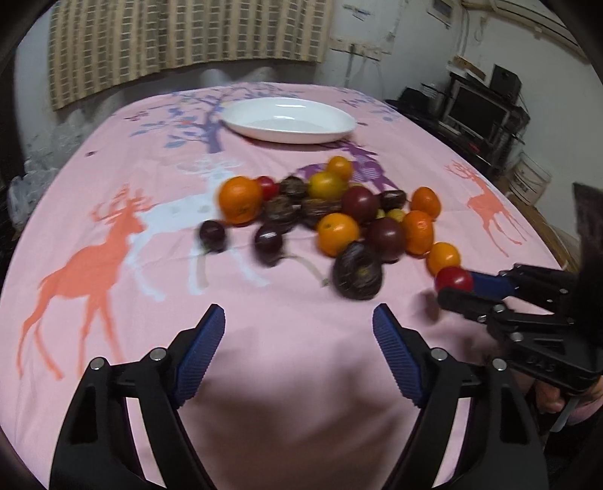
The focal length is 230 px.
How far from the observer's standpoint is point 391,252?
194 millimetres

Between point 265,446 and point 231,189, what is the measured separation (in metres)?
0.203

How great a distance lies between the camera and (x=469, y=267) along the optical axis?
0.710 feet

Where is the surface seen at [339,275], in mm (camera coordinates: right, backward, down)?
(31, -171, 20)

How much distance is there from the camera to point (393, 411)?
11.9 cm

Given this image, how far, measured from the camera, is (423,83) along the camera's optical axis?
110.6cm

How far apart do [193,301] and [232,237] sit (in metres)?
0.072

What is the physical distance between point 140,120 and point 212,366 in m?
0.574

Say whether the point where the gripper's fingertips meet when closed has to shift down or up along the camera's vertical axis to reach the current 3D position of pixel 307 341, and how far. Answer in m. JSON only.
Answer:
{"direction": "down", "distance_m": 0.030}

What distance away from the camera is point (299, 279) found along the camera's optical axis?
187 mm

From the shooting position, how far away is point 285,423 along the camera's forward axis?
113mm

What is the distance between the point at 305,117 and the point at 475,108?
4.557 ft

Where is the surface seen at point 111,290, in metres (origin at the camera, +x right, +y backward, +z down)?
(-0.164, -0.152, 0.037)

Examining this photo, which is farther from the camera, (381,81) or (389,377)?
(381,81)

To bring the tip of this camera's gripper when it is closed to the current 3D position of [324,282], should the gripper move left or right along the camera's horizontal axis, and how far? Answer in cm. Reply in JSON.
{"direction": "right", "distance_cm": 2.1}

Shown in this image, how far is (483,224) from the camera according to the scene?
0.919 ft

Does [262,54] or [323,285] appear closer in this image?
[323,285]

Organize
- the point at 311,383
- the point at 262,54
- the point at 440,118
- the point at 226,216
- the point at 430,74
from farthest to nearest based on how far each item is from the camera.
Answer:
1. the point at 440,118
2. the point at 430,74
3. the point at 262,54
4. the point at 226,216
5. the point at 311,383

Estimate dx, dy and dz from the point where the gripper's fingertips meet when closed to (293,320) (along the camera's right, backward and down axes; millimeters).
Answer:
(-4, -31, 18)

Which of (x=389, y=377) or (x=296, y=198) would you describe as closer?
(x=389, y=377)

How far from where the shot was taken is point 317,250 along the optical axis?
21.0cm

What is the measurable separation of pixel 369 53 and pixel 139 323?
156.5 centimetres

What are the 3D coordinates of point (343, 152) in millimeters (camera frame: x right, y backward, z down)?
(73, -356, -158)

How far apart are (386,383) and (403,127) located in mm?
586

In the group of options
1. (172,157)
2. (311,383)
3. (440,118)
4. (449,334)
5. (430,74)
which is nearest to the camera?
(311,383)

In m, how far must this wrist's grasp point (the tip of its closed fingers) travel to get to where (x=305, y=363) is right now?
0.044

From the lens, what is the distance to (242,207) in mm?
204
